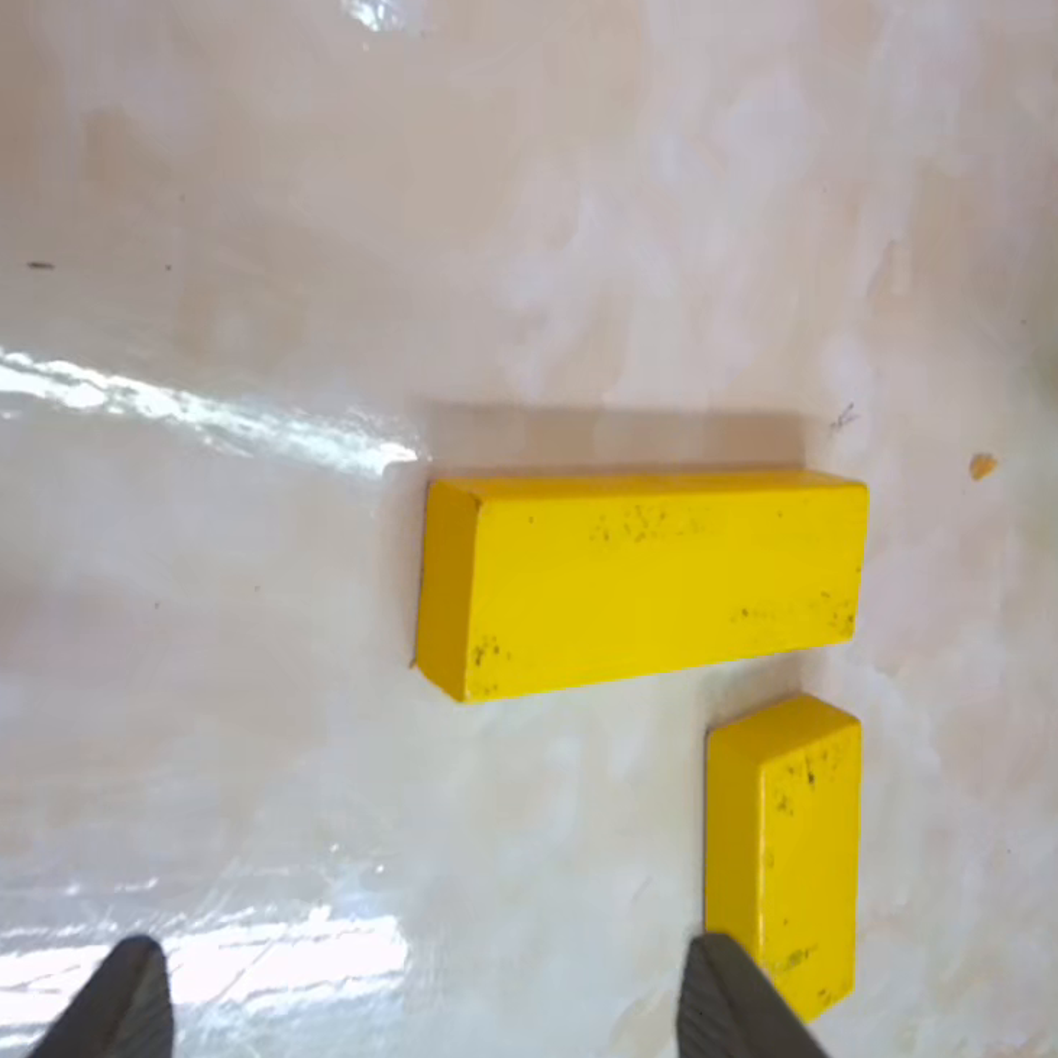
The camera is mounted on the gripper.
For my lab report, what is the width of the long yellow block at pixel x=667, y=570? Answer in centimetres. Digits only.
3.1
How far from the camera would you say the long yellow block at pixel x=667, y=570 is? Answer in centimetres. Digits only.
16.1
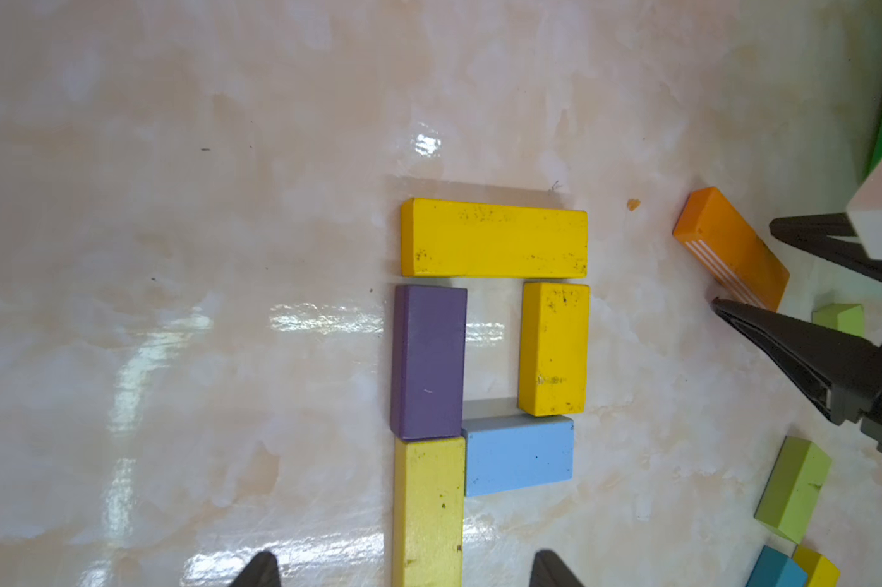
For my lab report, what is the width of the short yellow block at pixel x=553, y=365? Answer in centimetres. Digits only.
3.3
How far from the camera would you say the light blue block at pixel x=519, y=447 is? Answer in centimetres. Digits only.
19.7
